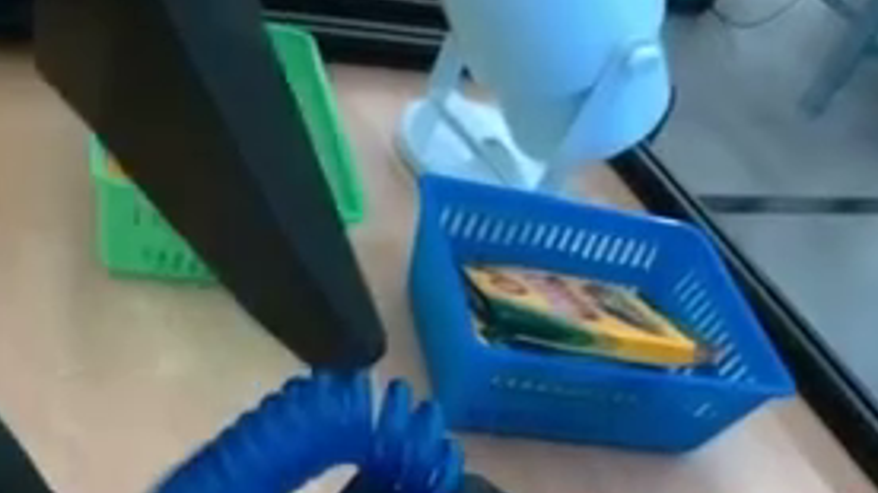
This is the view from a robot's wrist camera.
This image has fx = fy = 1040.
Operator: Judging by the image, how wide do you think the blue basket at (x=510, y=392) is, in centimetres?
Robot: 15.9 centimetres.
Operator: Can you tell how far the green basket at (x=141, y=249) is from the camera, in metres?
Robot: 0.427 metres.
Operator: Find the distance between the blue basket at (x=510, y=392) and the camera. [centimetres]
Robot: 41.6 centimetres.
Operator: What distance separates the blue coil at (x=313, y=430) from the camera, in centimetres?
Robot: 10.6 centimetres.
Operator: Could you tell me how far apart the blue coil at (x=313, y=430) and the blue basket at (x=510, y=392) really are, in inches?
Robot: 12.5 inches.
